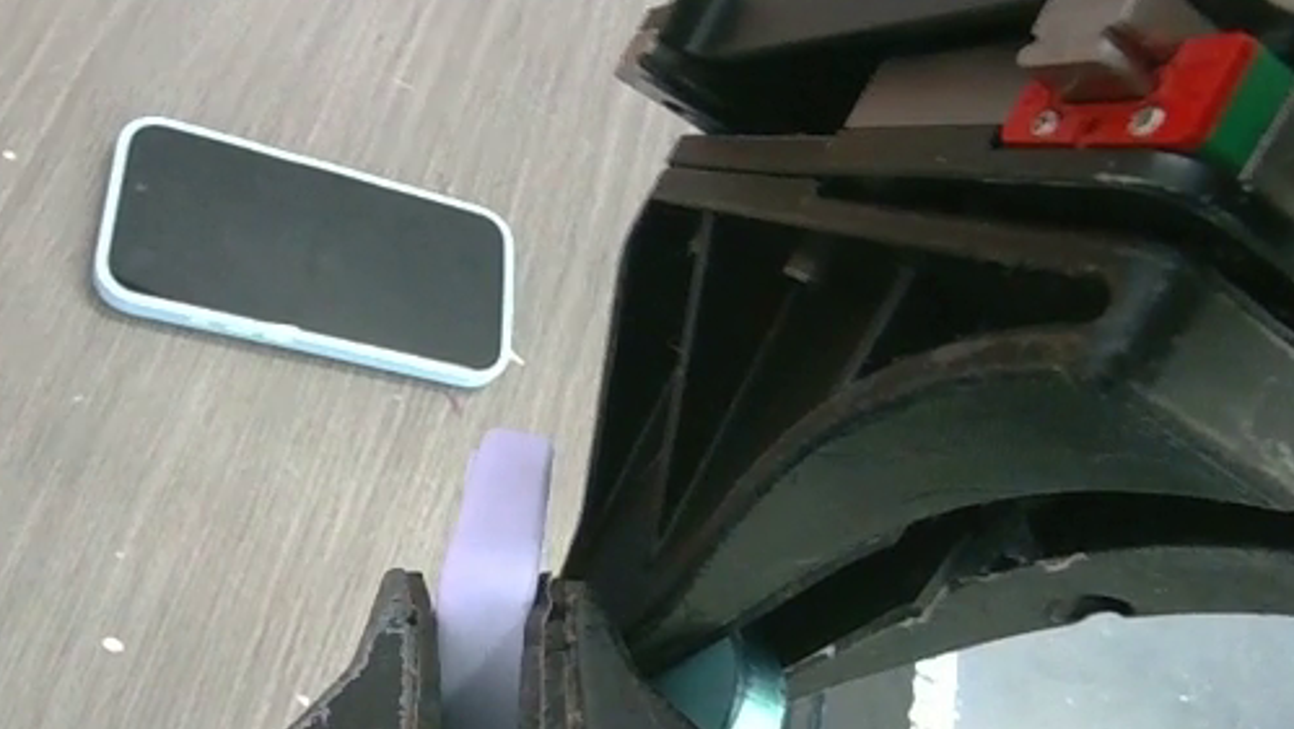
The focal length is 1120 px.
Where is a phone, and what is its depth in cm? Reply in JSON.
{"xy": [273, 250], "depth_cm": 40.3}
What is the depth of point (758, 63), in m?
0.13
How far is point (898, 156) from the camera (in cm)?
10.2
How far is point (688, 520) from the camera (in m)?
0.14
